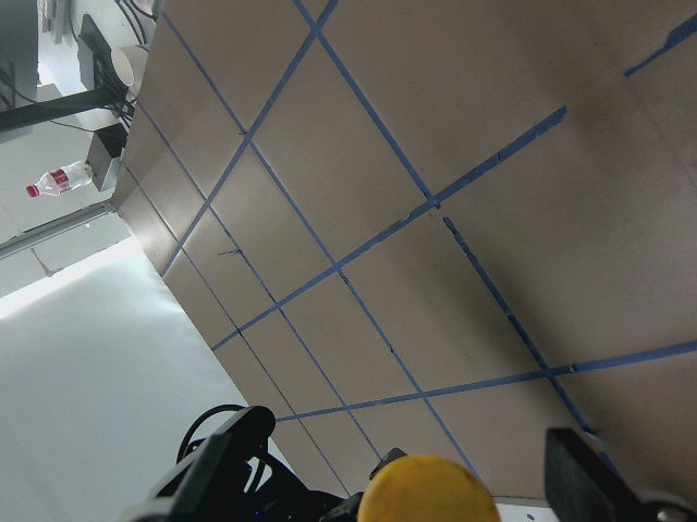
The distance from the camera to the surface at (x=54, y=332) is 210.4cm.
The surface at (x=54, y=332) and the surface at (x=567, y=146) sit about 223.8cm from each other.
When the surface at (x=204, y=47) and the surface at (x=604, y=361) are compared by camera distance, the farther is the surface at (x=204, y=47).
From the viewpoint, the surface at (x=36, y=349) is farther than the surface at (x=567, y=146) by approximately 160.4cm.
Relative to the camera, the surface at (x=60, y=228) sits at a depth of 124.0cm.
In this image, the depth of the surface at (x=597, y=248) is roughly 47.0cm.
